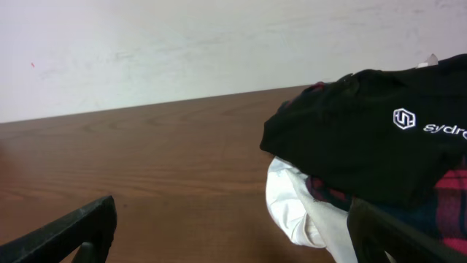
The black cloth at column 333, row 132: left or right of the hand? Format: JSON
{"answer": "right"}
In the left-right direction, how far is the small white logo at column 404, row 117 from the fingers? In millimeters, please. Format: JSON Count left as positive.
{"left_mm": -178}
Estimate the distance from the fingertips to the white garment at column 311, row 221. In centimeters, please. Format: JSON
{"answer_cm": 18.5}
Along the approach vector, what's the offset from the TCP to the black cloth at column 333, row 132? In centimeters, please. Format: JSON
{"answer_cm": 17.4}
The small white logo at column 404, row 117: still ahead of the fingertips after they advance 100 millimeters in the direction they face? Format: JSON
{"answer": true}
